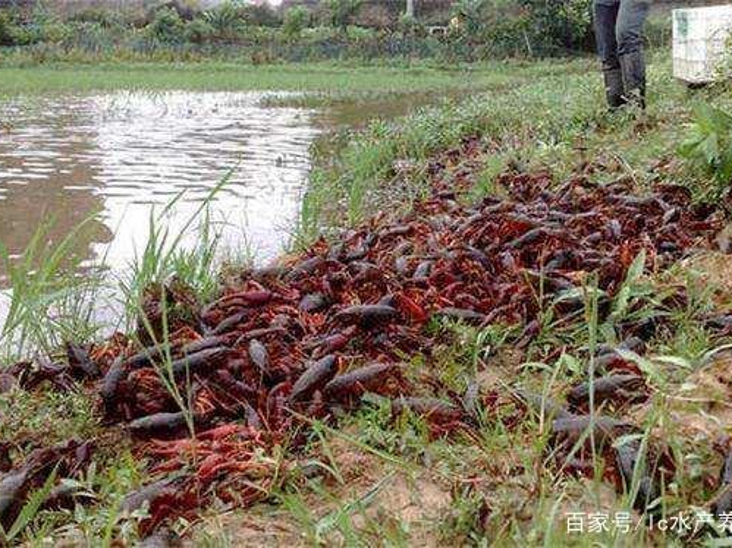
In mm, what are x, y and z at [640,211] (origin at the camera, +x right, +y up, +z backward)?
(1376, 313, -4634)

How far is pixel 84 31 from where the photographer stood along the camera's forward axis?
46.8 meters

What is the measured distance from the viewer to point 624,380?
2685 millimetres

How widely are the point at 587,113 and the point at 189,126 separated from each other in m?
7.13

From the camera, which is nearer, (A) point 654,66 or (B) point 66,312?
(B) point 66,312

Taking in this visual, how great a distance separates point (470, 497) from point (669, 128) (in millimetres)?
5040

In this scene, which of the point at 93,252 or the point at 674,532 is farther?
the point at 93,252

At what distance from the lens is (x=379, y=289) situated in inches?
148

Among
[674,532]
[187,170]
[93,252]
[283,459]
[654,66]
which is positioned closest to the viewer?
[674,532]

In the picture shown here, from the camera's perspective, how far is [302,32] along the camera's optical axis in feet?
164

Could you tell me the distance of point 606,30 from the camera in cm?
792

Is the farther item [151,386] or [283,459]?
[151,386]

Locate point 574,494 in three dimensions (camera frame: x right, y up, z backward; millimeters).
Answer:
(499, -529, -2209)

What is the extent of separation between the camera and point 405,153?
9.19 meters

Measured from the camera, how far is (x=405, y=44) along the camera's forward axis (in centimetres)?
4384

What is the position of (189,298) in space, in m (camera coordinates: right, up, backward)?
(-0.71, -0.10, -3.71)

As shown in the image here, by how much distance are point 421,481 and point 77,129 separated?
11.1 metres

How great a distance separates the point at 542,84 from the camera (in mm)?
16884

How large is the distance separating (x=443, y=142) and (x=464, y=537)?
299 inches

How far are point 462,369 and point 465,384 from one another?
6.7 inches

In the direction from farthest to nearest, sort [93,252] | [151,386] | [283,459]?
[93,252] → [151,386] → [283,459]

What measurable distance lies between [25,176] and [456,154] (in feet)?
12.7

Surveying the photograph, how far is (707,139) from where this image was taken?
179 inches
